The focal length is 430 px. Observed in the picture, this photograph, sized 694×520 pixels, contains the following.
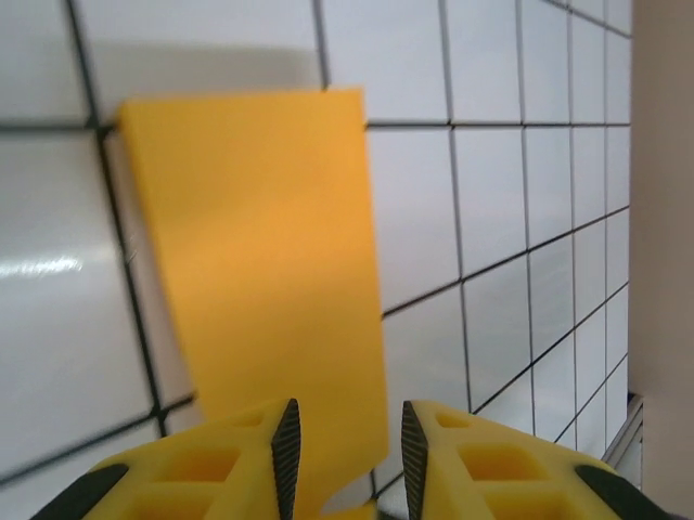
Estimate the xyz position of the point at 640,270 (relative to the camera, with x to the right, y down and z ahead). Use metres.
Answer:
(0.433, 0.011, 0.623)

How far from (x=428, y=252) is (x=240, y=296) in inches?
5.19

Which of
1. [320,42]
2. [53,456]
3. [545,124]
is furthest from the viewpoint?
[545,124]

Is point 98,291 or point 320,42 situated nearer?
point 98,291

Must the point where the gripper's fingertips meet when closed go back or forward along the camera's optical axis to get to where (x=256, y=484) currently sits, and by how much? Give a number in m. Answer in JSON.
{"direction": "back", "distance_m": 0.035}

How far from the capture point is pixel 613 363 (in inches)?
21.19

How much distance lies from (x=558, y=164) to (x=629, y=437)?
1.529 ft

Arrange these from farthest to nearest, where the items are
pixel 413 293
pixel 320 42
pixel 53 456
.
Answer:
1. pixel 413 293
2. pixel 320 42
3. pixel 53 456

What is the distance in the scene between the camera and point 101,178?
0.137 m

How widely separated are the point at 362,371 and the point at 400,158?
0.379ft

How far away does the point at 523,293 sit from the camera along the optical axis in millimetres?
350

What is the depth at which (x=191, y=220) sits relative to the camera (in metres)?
0.148

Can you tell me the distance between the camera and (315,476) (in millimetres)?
197

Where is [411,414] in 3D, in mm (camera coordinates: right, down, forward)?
(13, 29, 81)

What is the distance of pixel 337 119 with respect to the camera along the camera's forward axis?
18.5 cm

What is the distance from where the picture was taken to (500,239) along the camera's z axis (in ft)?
1.041

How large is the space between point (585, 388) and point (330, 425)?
386 millimetres

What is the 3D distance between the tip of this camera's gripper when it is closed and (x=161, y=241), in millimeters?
89

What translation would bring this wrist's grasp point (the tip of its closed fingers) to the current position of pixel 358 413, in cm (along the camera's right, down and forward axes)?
(0.5, 4.1, 12.0)

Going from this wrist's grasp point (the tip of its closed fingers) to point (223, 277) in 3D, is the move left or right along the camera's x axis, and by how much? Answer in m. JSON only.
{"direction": "left", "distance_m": 0.046}

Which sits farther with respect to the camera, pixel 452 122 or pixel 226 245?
pixel 452 122

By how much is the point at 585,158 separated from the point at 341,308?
35.5 centimetres

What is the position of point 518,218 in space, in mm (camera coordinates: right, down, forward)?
(136, -35, 336)

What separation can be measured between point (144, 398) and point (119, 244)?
5.5cm

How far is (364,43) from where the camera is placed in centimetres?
21.2

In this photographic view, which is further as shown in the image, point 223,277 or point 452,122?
point 452,122

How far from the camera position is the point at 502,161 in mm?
313
